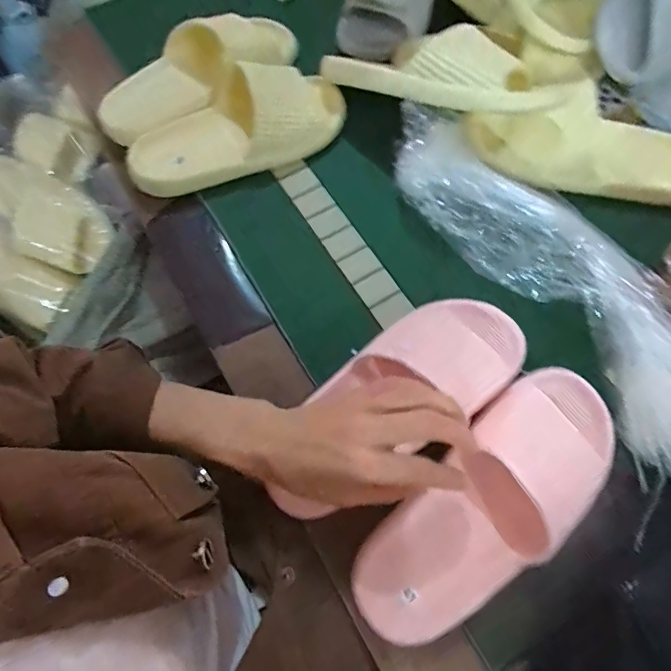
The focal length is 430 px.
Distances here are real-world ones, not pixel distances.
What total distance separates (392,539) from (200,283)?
37.4 cm

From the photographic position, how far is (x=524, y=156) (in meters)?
0.456

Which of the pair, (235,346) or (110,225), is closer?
(235,346)

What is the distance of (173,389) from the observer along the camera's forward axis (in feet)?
1.105

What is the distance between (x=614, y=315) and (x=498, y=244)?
127 mm

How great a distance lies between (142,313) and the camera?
1.823 ft

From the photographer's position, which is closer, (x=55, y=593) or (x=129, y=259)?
(x=55, y=593)

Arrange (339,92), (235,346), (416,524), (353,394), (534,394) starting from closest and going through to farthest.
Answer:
(353,394)
(416,524)
(534,394)
(235,346)
(339,92)

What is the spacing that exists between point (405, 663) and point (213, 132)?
1.690 ft

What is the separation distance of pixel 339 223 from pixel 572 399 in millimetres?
283

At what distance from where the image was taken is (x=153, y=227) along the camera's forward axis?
0.491m

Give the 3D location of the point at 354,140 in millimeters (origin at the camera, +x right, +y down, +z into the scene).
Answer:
(22, -228, 496)

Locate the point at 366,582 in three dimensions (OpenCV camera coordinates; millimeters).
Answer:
(23, 184, 325)

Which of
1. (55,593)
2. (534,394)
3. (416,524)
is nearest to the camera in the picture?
(55,593)

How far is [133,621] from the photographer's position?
0.219 meters

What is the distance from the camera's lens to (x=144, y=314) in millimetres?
556

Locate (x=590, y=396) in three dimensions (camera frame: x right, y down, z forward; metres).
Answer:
(0.221, 0.052, 0.373)

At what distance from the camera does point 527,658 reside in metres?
0.327

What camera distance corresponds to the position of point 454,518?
1.120 feet

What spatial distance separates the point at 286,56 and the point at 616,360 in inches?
21.41

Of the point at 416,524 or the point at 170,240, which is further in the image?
the point at 170,240

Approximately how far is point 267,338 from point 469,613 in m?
0.280

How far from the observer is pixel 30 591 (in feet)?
0.582
